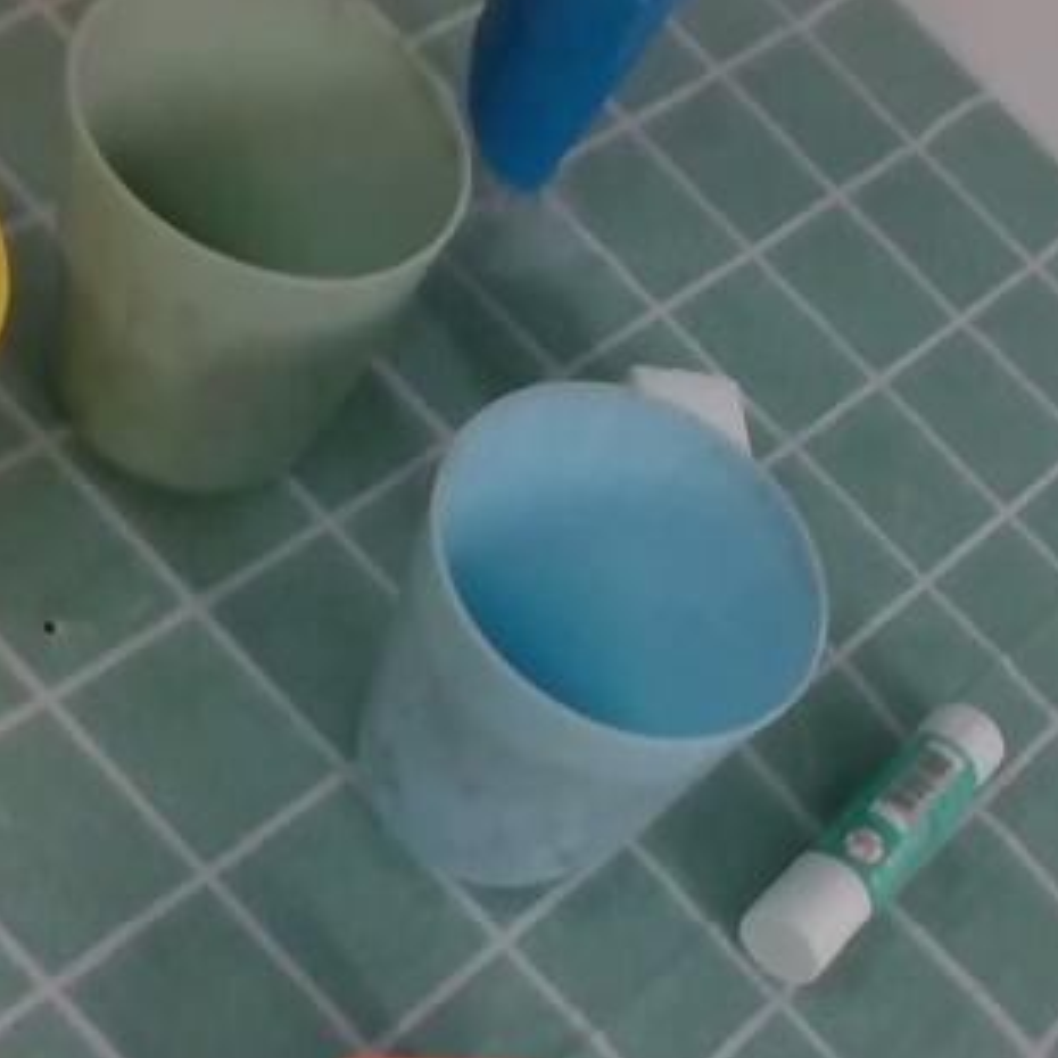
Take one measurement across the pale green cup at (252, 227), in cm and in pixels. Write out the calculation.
Real size ≈ 7.3 cm
Edges: (62, 223), (448, 232)
Size in the image = √((448 - 62)² + (232 - 223)²) = 386 px
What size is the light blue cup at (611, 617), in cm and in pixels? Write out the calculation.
Real size ≈ 9.8 cm
Edges: (528, 882), (677, 411)
Size in the image = √((677 - 528)² + (882 - 411)²) = 494 px
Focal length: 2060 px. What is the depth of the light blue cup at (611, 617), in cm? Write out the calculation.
Distance = focal length × real size / size in the image = 2060 × 9.8 / 494 = 40.9 cm
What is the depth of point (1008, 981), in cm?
46.6
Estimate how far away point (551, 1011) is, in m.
0.420
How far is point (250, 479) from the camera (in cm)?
44.6
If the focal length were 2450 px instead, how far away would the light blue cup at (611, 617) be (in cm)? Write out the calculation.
Distance = focal length × real size / size in the image = 2450 × 9.8 / 494 = 48.6 cm
